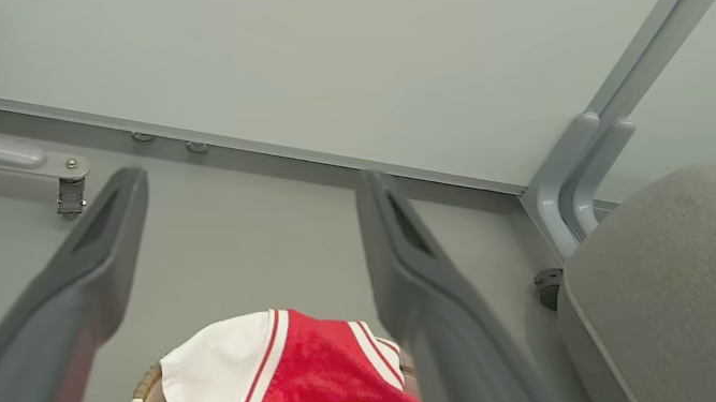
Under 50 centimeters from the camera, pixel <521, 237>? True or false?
false
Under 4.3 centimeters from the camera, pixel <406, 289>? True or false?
false
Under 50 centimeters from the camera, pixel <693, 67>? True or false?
false
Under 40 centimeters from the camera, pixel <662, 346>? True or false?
false
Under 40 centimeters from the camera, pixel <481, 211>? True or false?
false
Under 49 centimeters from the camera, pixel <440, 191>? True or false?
false
